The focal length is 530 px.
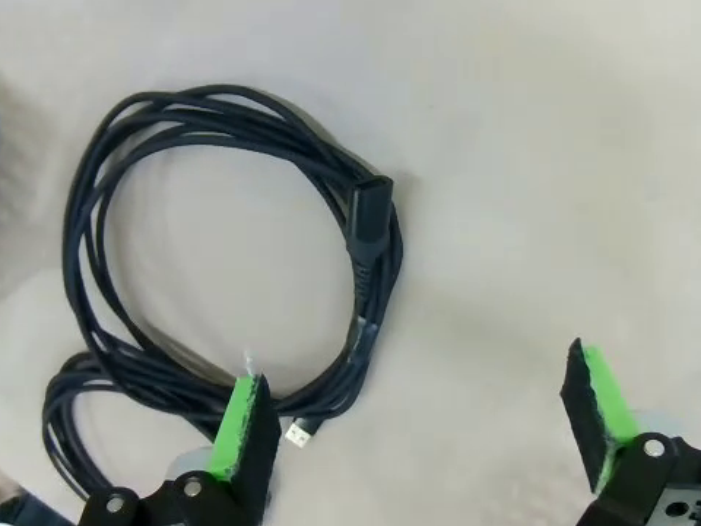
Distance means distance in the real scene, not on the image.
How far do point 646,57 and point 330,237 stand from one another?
0.162 m

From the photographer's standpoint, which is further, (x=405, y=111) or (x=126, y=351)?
(x=126, y=351)

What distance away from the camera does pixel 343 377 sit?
0.828 ft

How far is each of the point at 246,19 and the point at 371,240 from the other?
4.30 inches

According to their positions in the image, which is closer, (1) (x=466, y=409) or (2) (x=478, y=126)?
(2) (x=478, y=126)

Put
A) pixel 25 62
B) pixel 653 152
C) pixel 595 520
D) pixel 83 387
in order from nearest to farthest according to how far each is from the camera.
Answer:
pixel 595 520 → pixel 653 152 → pixel 25 62 → pixel 83 387

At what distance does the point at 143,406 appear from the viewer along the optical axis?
0.306m

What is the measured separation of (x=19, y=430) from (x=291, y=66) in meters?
0.347

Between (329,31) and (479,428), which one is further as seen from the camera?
(479,428)

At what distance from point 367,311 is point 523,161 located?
0.095 m

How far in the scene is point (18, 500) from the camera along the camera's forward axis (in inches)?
18.78

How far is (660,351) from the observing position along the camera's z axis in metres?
0.236

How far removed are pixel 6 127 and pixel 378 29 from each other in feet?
0.689

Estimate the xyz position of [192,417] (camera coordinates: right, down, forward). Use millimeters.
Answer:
(-89, 87, 282)

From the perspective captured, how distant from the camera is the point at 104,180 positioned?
0.233 m

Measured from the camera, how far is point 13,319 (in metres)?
0.300

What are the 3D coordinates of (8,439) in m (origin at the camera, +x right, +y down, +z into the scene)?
(-0.282, 0.147, 0.358)

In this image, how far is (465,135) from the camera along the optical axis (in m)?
0.214

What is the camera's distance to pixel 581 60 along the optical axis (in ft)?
0.634

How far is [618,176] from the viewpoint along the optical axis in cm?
20.9

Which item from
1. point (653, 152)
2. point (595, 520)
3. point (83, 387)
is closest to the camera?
point (595, 520)

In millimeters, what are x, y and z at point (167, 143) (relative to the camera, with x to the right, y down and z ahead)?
(-82, -53, 224)

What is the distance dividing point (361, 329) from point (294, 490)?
0.139 m
